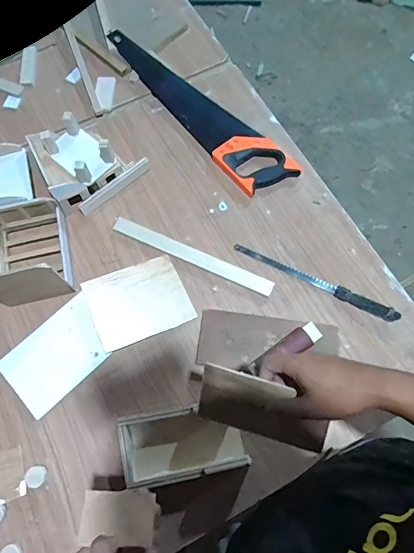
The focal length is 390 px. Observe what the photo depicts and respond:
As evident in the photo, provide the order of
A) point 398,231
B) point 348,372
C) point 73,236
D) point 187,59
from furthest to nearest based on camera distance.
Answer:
point 398,231
point 187,59
point 73,236
point 348,372

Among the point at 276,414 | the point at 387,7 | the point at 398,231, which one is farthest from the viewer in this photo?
the point at 387,7

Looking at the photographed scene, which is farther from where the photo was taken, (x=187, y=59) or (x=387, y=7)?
(x=387, y=7)

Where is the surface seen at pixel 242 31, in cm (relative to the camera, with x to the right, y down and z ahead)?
(16.7, -115.5, 184.9)

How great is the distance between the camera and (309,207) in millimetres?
756

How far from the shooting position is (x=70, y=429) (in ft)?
2.056

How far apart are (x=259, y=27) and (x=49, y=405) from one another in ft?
6.312

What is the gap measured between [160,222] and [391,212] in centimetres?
113.8

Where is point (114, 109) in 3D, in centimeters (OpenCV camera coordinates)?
(-19.7, -35.8, 84.0)

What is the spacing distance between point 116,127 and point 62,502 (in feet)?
2.280

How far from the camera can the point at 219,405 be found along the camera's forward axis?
482 mm

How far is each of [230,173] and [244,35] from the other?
142.7 centimetres

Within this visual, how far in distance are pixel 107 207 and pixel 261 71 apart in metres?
1.354

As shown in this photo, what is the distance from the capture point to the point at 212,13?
6.132ft

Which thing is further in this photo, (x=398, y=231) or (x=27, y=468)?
(x=398, y=231)

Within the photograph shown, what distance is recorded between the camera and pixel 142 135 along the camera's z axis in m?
0.823

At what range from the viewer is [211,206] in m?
0.761

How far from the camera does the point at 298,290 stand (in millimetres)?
699

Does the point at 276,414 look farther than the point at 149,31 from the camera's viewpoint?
No

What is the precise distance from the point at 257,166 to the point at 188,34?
0.377 meters

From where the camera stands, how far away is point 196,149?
804 millimetres

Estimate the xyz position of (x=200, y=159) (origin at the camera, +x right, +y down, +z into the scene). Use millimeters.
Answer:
(-14, -237, 795)

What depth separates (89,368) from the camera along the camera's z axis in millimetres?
651
